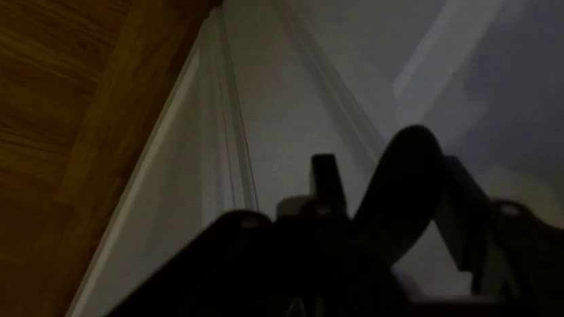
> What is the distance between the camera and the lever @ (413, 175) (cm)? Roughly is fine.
16 cm
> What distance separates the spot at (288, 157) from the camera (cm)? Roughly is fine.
40 cm
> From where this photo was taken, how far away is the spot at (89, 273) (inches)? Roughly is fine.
49 in
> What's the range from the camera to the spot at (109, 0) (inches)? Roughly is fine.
39 in
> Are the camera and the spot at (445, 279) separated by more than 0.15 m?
yes
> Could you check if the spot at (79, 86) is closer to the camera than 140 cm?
yes
